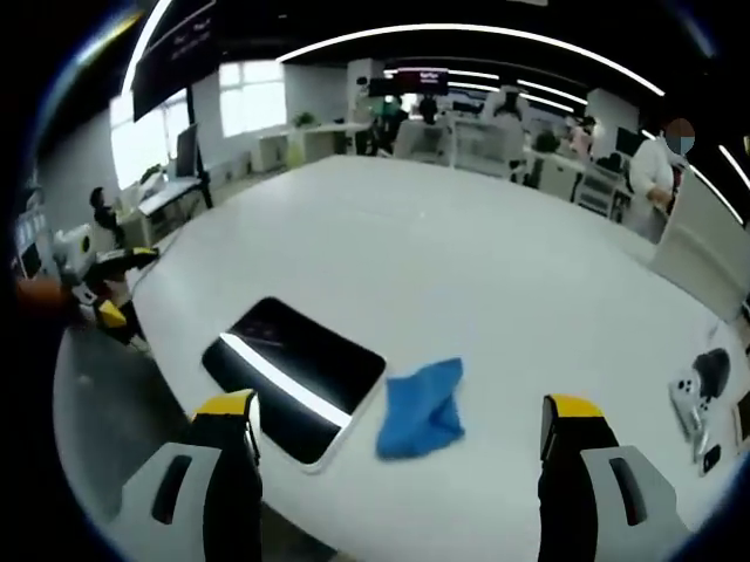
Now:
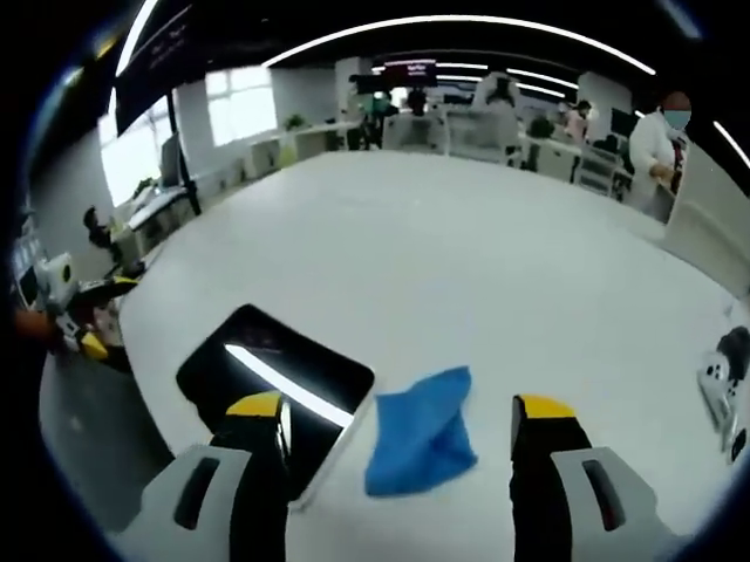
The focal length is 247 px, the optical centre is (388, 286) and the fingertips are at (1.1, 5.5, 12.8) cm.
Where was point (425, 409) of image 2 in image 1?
[427, 390]
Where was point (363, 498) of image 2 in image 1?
[374, 460]
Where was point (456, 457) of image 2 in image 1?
[447, 429]
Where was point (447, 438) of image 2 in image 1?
[441, 414]
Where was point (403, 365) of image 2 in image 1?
[409, 356]
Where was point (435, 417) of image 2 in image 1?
[434, 397]
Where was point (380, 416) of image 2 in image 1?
[389, 394]
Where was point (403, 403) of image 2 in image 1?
[409, 385]
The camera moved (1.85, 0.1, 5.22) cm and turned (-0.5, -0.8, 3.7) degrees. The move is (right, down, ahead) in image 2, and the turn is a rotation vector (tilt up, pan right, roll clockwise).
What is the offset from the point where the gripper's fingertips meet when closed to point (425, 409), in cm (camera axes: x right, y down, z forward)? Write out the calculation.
Same point in image 1: (427, 390)
Lens distortion: too large to triangulate
Estimated depth ≈ 17.9 cm
Right of the camera ≈ 3.0 cm
Down from the camera ≈ 9.8 cm
From the fingertips = (right, down, depth) − fingertips = (3.0, 9.8, 17.9) − (1.1, 5.5, 12.8) = (1.9, 4.3, 5.1) cm
Is that point where the fingertips would close? no
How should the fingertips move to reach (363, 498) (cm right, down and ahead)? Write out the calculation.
Same point in image 1: (374, 460)
Lens distortion: too large to triangulate
Estimated depth ≈ 14.2 cm
Right of the camera ≈ -2.0 cm
Down from the camera ≈ 16.9 cm
From the fingertips = (right, down, depth) − fingertips = (-2.0, 16.9, 14.2) − (1.1, 5.5, 12.8) = (-3.1, 11.4, 1.4) cm
Is that point where the fingertips would close? no
